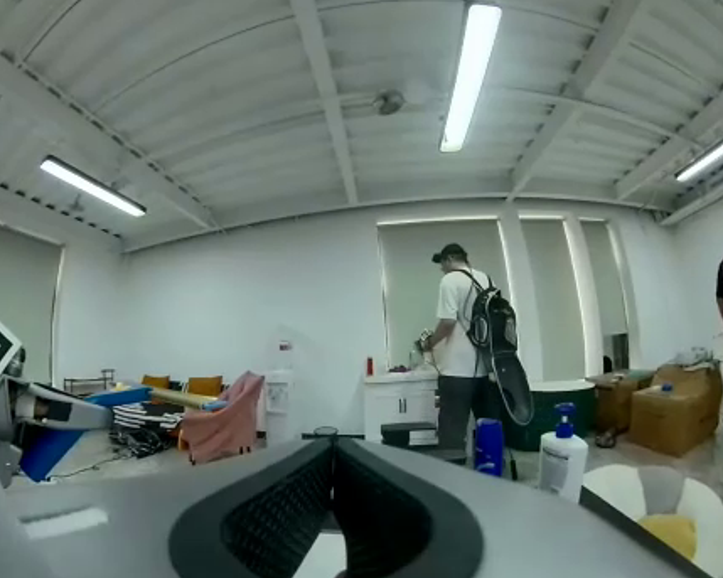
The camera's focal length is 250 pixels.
Compute the depth of the spot at x=356, y=381 in camera coordinates. [metres] Answer: 2.57
So how far away from us is the spot at x=283, y=101 in this picture, in metres? Answer: 1.64
So how far away from us is the spot at x=282, y=105 in this picture, in metres? Answer: 1.66
Could you estimate how far the spot at x=369, y=347 is from the camera, in metres? Answer: 2.65
Can you tell how far the spot at x=258, y=219 is from the camera, in metres? Answer: 2.88
Checking: how far is the spot at x=353, y=189 from my camera right now, in metres? Answer: 2.59
